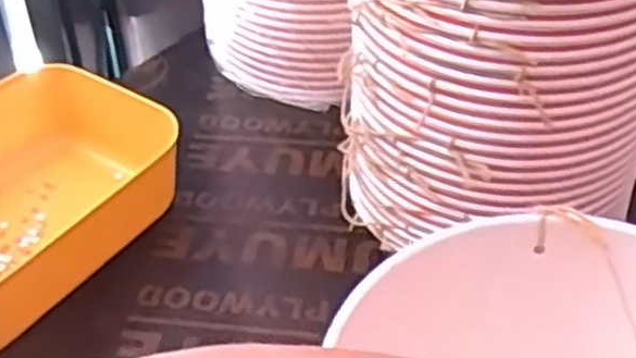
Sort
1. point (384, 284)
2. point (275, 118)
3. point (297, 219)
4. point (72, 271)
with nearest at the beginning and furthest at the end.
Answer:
point (384, 284) → point (72, 271) → point (297, 219) → point (275, 118)

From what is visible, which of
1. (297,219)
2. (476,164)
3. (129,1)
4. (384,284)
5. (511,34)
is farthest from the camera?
(129,1)

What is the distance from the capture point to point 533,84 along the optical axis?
1.292 ft

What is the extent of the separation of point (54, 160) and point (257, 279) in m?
0.175

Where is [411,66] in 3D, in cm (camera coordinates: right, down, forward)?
(4.5, -5.4, 41.2)

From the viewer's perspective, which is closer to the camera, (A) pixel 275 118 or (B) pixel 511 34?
(B) pixel 511 34

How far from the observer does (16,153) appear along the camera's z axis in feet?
1.805

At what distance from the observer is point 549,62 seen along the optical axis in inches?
15.22

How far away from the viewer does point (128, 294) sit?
48.5 cm

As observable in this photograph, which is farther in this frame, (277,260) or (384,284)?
(277,260)

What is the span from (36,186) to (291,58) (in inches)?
7.63

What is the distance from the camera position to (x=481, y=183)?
0.418m

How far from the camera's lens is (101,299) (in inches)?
19.01

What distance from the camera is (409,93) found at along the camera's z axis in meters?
0.426

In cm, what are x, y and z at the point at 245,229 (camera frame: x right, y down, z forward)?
(-4.5, 3.1, 52.0)

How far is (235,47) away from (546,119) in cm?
28.2

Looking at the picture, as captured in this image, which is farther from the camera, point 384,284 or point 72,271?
point 72,271

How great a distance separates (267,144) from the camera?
585 millimetres

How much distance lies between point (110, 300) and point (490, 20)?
0.263m

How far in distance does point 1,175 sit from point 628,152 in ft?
1.263

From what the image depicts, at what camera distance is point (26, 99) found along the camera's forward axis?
0.544m

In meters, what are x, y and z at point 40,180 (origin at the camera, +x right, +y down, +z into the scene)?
(-0.183, 0.001, 0.545)

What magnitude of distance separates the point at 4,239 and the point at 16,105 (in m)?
0.091
